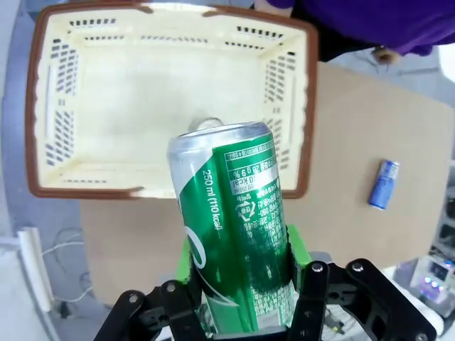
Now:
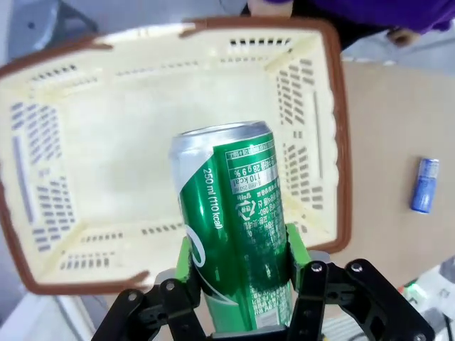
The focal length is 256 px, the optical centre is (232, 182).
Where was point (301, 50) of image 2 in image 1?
[289, 45]
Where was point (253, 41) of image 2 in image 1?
[254, 31]
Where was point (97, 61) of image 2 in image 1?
[134, 20]
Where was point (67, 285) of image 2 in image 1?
[68, 190]
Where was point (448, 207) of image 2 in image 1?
[405, 212]
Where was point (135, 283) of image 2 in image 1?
[129, 193]
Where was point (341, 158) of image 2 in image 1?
[308, 126]
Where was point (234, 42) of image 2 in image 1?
[239, 29]
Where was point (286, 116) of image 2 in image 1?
[269, 96]
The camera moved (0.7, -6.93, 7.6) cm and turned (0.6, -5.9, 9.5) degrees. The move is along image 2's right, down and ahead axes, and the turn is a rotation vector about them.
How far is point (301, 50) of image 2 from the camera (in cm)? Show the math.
Match in image 1: (289, 45)
Lens distortion: too large to triangulate
Depth by eye ≈ 28.6 cm
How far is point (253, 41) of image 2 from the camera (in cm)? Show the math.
Match in image 1: (254, 31)
Lens distortion: too large to triangulate
Depth by eye ≈ 26.6 cm
